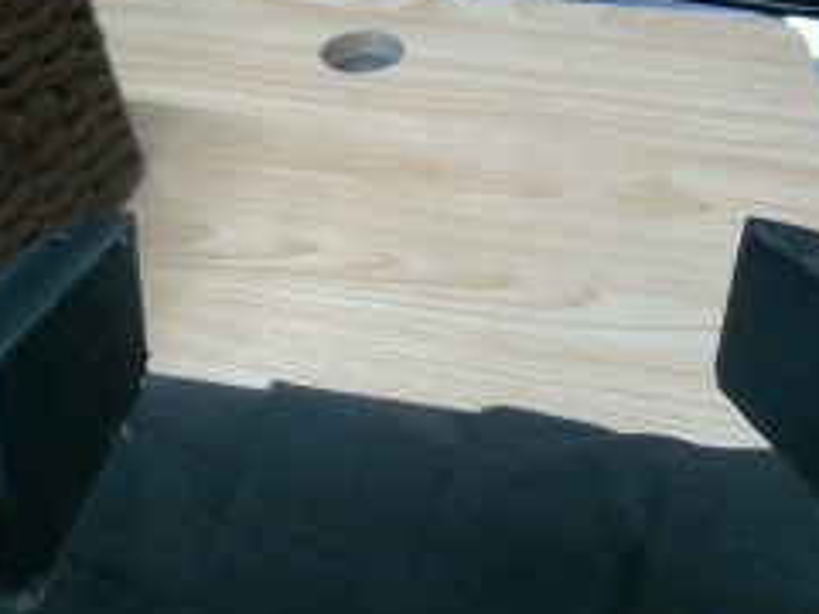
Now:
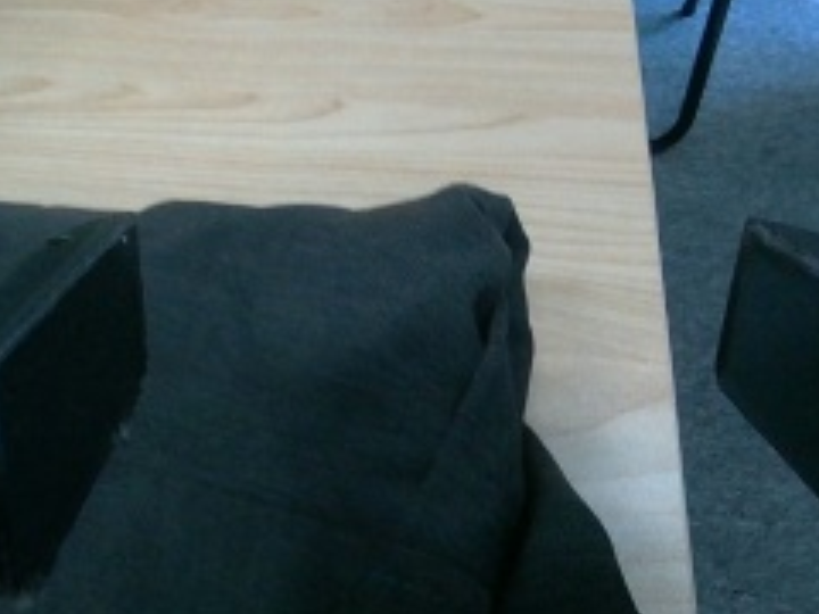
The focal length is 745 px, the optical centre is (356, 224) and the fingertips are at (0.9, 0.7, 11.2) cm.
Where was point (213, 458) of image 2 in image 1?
out of view
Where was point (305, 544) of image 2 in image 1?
out of view
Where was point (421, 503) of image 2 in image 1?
out of view
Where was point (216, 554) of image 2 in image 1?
out of view
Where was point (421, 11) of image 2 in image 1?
[652, 199]
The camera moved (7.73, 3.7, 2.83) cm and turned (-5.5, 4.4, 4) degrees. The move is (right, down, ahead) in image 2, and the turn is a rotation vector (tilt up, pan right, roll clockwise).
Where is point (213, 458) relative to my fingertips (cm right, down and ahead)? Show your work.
In image 1: out of view, so can't triangulate
Depth ≈ 13.6 cm
Right of the camera = (x - centre x) * depth / focal length = (213 - 356) * 13.6 / 745 = -2.6 cm
Down from the camera = (y - centre y) * depth / focal length = (458 - 224) * 13.6 / 745 = 4.3 cm
From the fingertips = (right, down, depth) - fingertips = (-2.6, 4.3, 13.6) - (0.9, 0.7, 11.2) = (-3.5, 3.6, 2.4) cm
Would closing now pinch that exact spot? no
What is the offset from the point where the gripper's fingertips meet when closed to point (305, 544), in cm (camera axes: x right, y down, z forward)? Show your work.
In image 1: out of view, so can't triangulate
Depth ≈ 12.1 cm
Right of the camera = (x - centre x) * depth / focal length = (305 - 356) * 12.1 / 745 = -0.8 cm
Down from the camera = (y - centre y) * depth / focal length = (544 - 224) * 12.1 / 745 = 5.2 cm
From the fingertips = (right, down, depth) - fingertips = (-0.8, 5.2, 12.1) - (0.9, 0.7, 11.2) = (-1.7, 4.5, 0.9) cm
Would closing now pinch that exact spot? no
